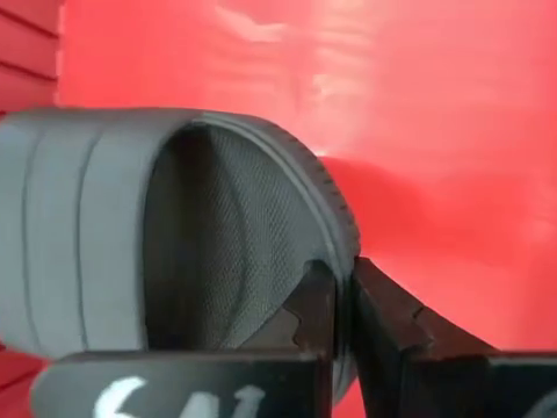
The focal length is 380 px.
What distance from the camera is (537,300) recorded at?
210mm

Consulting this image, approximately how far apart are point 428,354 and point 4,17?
301 millimetres

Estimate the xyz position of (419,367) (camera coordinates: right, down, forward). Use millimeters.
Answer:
(20, 22, 51)

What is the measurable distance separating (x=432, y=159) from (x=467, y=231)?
0.049 m

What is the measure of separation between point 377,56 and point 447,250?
129 mm

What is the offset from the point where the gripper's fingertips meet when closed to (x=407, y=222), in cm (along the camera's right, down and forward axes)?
(6.3, -1.2, 12.4)

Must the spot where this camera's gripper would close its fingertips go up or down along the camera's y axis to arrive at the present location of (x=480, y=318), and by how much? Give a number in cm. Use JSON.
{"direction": "down", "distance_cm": 4.8}

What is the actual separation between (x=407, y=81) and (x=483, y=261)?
12.0 cm

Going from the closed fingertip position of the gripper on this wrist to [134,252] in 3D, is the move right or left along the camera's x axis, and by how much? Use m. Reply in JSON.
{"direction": "left", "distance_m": 0.059}

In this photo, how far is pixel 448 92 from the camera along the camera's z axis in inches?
8.69

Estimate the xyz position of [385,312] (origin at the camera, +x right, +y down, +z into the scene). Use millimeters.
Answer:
(20, 20, 70)

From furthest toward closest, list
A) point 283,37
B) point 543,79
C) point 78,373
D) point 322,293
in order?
point 283,37
point 543,79
point 322,293
point 78,373

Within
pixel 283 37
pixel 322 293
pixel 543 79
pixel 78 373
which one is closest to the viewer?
pixel 78 373

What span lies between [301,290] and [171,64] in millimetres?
241

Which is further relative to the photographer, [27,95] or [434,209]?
[27,95]

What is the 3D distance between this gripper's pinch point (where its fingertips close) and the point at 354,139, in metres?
0.150

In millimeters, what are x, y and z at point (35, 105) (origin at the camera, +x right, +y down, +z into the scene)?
(-164, -70, 268)

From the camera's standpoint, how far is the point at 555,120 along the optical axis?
203mm

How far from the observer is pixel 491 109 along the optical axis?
214 millimetres

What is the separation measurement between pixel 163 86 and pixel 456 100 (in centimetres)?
20.0

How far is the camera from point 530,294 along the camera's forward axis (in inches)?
8.32

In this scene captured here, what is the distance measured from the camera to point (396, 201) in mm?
234

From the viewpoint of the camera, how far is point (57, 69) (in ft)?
0.932

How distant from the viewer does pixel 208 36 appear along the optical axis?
0.267 meters

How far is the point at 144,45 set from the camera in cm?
28.0

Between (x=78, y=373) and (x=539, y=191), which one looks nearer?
(x=78, y=373)

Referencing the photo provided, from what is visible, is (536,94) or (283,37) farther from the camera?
(283,37)
